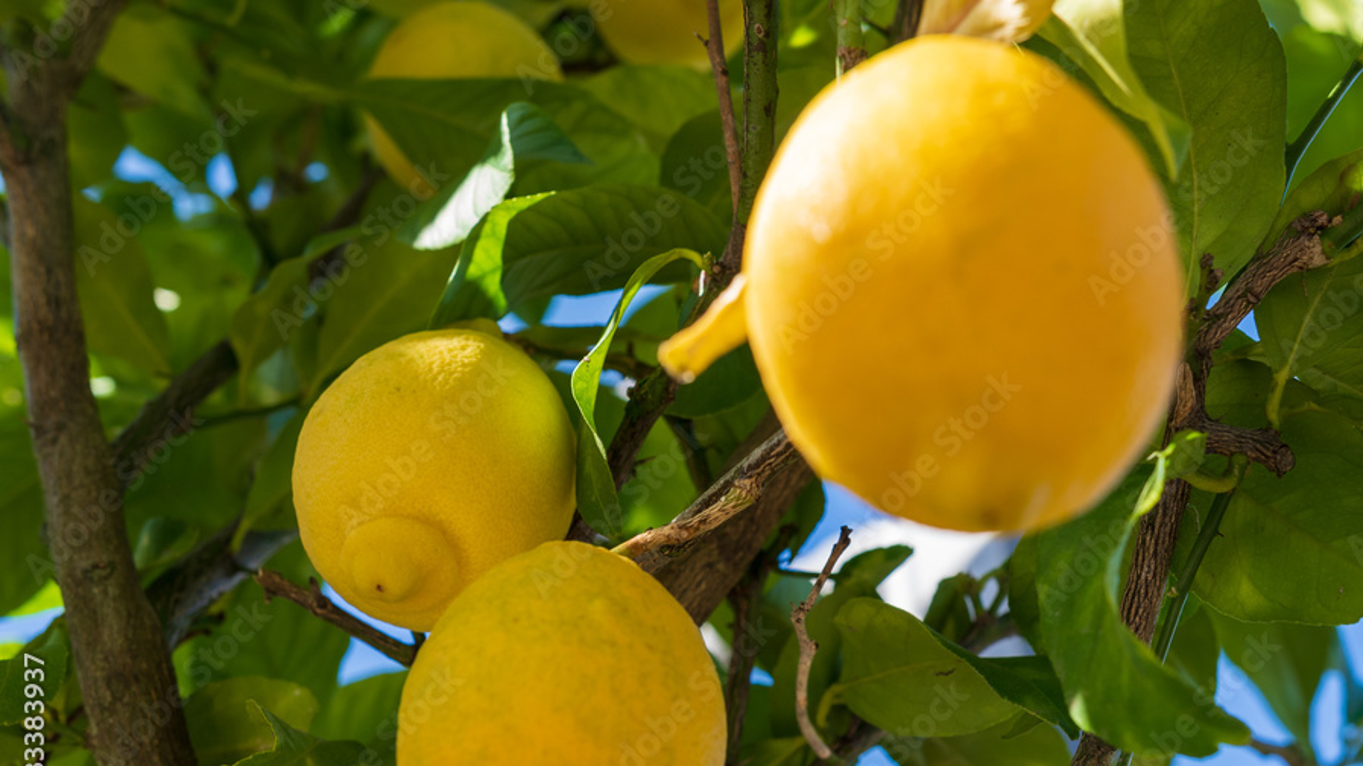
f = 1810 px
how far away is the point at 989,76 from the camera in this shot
285 mm
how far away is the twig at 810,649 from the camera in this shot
398 mm
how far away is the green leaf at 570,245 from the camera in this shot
454 mm
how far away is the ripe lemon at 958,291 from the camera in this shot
270 mm
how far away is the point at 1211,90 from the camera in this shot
381 mm
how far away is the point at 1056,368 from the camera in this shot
270 mm
